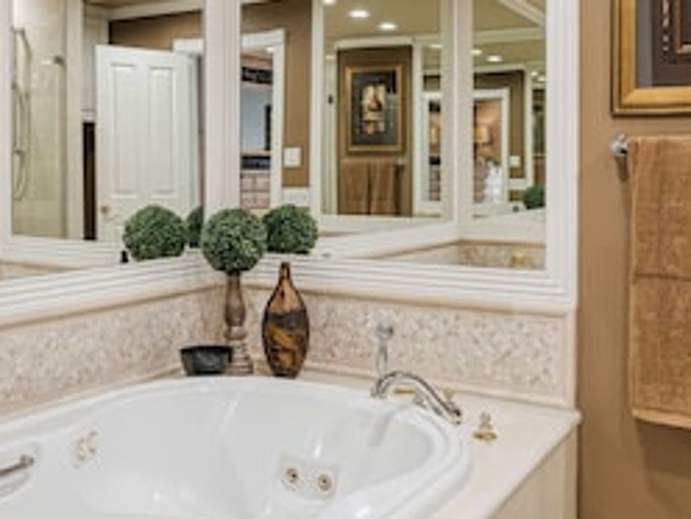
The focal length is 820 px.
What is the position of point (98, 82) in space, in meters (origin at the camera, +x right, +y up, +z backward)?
(-0.79, 0.57, -2.52)

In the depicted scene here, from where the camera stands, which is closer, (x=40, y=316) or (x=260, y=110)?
(x=40, y=316)

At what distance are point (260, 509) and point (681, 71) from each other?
5.20 feet

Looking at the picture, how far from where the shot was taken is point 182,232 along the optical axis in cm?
266

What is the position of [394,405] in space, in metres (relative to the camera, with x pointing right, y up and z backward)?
(0.11, -0.36, -2.16)

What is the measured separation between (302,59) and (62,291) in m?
1.21

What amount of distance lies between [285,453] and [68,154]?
108 cm

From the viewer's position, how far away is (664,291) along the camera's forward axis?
219 cm

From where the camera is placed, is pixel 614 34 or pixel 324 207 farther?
pixel 324 207

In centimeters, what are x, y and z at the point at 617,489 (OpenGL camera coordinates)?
(72, -61, -238)

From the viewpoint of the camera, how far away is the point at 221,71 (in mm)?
2830

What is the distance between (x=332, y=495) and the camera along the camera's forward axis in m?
2.17

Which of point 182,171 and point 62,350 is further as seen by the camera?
point 182,171

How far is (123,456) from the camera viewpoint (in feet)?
6.99

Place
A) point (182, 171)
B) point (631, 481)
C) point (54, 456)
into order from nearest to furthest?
point (54, 456), point (631, 481), point (182, 171)

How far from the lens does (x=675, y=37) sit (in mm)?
2160

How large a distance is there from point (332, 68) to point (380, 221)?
0.58 metres

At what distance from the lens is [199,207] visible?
9.28 feet

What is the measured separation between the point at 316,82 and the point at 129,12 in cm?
70

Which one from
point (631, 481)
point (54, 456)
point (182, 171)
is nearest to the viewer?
point (54, 456)

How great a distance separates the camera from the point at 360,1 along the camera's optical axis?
2824 mm

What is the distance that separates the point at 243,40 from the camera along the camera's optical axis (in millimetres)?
2861

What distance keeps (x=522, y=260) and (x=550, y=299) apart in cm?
14
